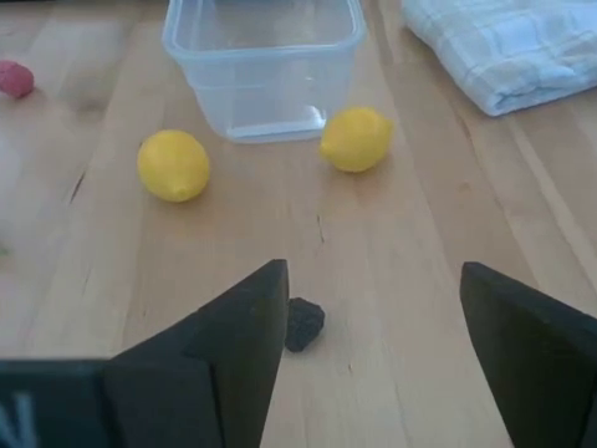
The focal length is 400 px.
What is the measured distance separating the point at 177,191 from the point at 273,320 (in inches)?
7.03

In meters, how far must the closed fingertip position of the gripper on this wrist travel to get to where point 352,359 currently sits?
0.113

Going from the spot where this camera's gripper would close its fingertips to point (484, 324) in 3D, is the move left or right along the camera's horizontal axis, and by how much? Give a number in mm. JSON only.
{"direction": "right", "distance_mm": 21}

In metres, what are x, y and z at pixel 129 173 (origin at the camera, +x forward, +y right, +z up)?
(0.301, -0.119, 0.036)

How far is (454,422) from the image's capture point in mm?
185

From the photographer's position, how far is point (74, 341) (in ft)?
0.744

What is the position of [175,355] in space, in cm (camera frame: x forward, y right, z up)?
(6.4, -1.8, -2.0)

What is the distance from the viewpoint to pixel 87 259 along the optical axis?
10.19 inches

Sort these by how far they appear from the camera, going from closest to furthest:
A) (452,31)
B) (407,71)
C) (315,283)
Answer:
(315,283), (452,31), (407,71)

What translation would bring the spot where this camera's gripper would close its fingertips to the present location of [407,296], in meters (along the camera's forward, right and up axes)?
(0.118, 0.041, -0.023)

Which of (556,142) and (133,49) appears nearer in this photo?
(556,142)

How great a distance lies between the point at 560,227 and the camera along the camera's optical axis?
0.245 m

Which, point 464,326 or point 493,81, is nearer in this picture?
point 464,326

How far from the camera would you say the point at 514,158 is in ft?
0.930

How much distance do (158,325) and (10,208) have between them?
14.6 cm

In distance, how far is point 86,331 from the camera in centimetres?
23.0

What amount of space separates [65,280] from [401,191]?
0.215m

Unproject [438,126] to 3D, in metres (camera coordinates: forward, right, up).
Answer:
(0.309, 0.110, 0.077)

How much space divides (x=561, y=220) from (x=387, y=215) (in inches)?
4.47

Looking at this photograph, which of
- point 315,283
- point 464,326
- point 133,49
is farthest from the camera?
point 133,49

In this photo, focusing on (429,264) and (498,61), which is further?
(498,61)

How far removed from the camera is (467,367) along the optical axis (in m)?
0.200

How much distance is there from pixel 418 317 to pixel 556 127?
20.4 cm

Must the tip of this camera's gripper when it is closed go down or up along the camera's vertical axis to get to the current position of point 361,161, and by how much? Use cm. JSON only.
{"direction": "up", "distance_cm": 6.0}

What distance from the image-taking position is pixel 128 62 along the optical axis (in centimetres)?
38.9

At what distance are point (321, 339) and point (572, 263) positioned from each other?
15.8cm

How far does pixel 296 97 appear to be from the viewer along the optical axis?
0.883 feet
